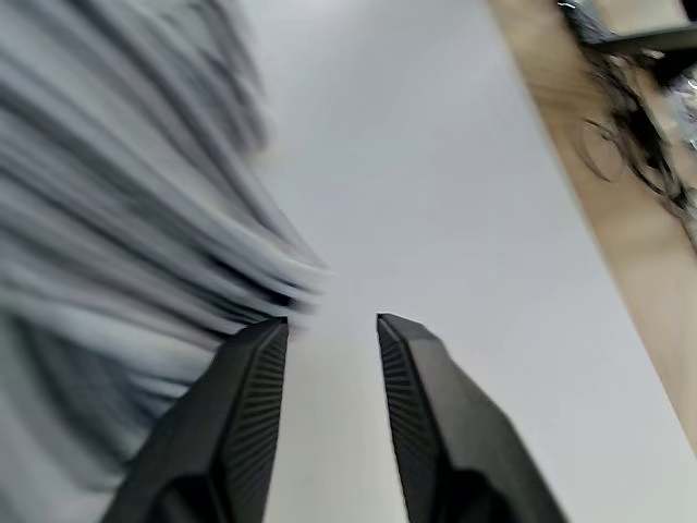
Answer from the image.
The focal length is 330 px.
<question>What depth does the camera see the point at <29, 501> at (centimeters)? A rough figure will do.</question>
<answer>approx. 9 cm</answer>
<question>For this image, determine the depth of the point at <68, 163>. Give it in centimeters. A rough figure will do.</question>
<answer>approx. 10 cm</answer>
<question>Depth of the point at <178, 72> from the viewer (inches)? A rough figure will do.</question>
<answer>approx. 4 in</answer>
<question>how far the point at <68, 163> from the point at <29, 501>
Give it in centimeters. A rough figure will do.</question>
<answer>approx. 10 cm</answer>
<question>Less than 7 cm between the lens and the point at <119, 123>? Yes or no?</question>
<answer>no</answer>
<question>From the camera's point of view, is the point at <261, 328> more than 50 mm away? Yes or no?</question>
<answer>yes</answer>
